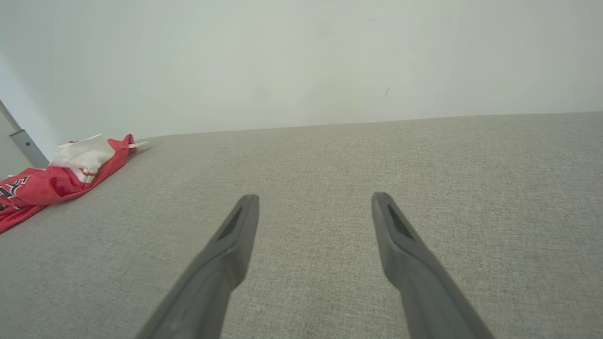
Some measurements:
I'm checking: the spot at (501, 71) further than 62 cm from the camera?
no

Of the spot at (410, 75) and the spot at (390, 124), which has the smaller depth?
spot at (390, 124)

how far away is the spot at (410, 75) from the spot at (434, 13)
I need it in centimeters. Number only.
10.1

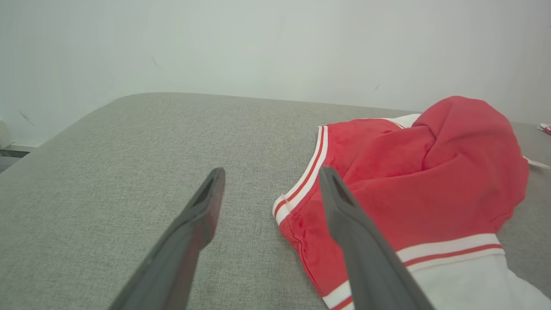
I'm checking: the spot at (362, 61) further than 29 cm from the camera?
yes

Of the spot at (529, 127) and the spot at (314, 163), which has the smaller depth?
spot at (314, 163)

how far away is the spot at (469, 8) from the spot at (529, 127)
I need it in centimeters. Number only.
30.0

